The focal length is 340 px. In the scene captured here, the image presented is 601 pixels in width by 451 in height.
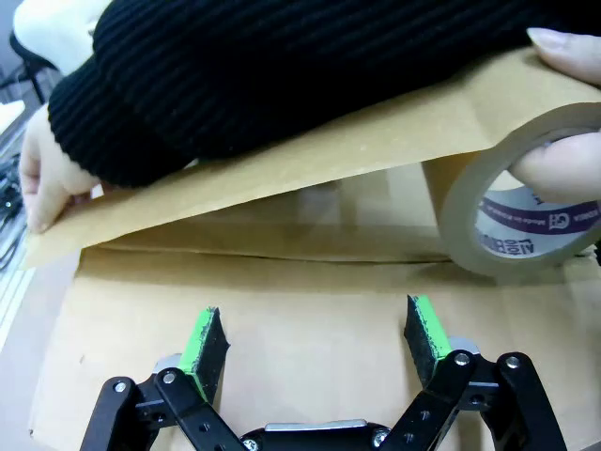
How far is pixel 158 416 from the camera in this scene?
9.1 cm

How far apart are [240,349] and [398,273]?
0.276 ft

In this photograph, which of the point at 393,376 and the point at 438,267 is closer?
the point at 393,376

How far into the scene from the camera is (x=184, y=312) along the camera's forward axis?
15.4cm

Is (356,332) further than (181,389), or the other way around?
(356,332)

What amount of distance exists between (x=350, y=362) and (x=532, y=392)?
0.265 ft

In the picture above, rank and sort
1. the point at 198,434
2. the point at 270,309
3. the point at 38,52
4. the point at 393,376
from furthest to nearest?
the point at 38,52 → the point at 270,309 → the point at 393,376 → the point at 198,434

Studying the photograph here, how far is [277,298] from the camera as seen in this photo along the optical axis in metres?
0.165

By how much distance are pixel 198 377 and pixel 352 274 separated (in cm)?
9.6

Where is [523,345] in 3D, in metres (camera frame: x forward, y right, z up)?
(0.133, 0.106, -0.054)

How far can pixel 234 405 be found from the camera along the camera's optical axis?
0.129 m

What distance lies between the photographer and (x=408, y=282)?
0.161m

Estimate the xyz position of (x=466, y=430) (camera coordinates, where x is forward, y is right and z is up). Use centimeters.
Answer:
(10.8, 6.6, -7.8)

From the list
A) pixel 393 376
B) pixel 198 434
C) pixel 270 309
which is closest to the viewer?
pixel 198 434

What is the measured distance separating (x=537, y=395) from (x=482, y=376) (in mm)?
19

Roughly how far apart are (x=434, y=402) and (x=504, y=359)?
30mm

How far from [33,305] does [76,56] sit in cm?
41.4

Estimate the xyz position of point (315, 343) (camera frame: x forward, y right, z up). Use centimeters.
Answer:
(14.9, 0.6, -5.0)

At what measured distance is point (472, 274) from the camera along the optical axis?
0.534 feet

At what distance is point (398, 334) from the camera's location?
143 mm

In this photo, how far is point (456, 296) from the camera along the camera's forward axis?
6.08 inches

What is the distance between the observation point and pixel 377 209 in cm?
20.2

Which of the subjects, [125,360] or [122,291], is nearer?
[125,360]
